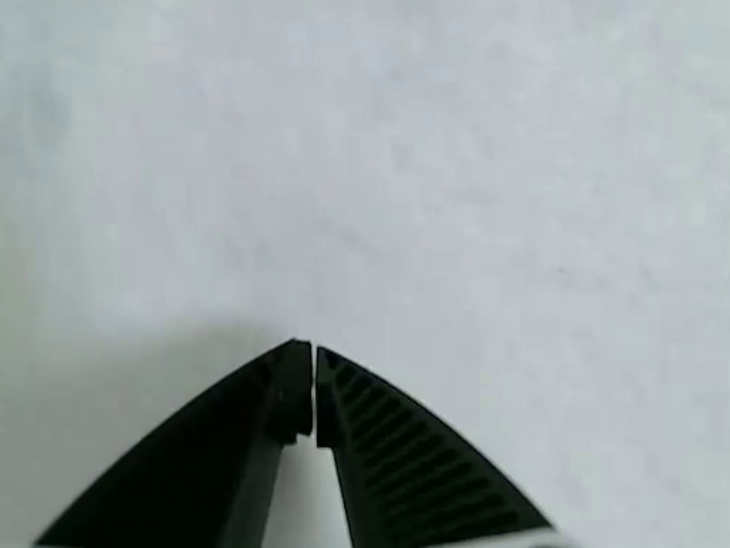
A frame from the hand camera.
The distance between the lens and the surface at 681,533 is 132 mm.
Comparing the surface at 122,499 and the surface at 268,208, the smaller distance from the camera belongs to the surface at 122,499.
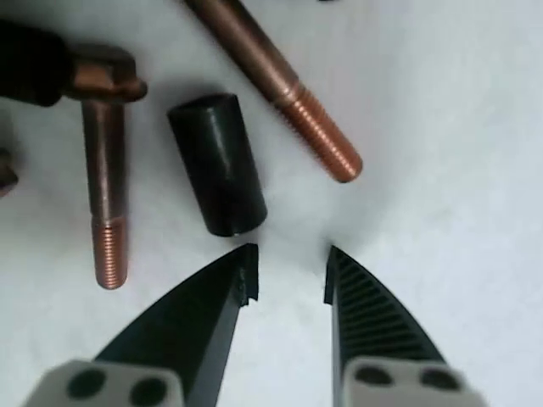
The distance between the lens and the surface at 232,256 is 122 mm.
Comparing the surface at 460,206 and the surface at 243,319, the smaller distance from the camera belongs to the surface at 460,206.
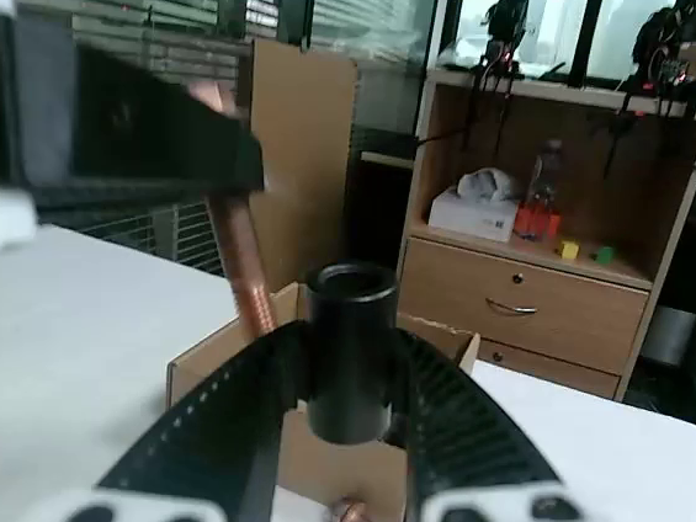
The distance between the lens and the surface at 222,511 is 79 mm.
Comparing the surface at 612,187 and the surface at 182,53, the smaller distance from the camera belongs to the surface at 182,53.
